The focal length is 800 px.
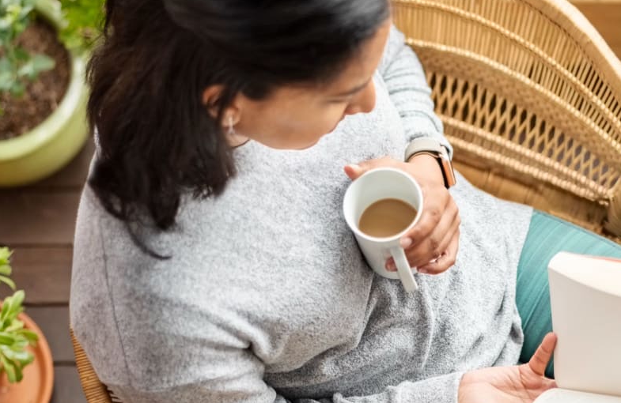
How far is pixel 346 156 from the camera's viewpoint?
100 cm

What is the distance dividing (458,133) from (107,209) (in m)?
0.68

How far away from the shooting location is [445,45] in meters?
1.26

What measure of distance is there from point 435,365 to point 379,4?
0.54 m

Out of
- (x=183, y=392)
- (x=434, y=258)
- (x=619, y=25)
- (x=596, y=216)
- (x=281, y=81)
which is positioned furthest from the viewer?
(x=619, y=25)

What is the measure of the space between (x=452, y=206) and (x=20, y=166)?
3.30 feet

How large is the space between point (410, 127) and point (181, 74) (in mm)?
460

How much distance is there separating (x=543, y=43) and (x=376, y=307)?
1.59ft

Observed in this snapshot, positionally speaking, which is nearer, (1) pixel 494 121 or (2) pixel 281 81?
(2) pixel 281 81

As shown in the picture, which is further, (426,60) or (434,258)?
(426,60)

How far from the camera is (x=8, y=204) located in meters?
1.77

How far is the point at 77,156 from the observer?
1.80m

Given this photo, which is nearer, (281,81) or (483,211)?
(281,81)

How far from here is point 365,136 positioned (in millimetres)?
1016

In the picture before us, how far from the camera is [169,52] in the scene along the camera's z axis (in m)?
0.71

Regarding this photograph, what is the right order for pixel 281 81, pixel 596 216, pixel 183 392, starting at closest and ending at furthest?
1. pixel 281 81
2. pixel 183 392
3. pixel 596 216

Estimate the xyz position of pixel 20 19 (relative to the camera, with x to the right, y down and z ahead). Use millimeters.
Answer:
(-530, -333, 1474)

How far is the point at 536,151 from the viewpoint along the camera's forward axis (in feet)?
4.16

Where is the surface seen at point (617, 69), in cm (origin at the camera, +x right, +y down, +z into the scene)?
(41, -18, 106)

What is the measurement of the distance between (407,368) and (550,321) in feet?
0.77

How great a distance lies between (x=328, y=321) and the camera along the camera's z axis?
91 cm

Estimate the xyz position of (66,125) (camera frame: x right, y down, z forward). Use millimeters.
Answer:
(-490, -153, 1617)

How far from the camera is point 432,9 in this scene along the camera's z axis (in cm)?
121
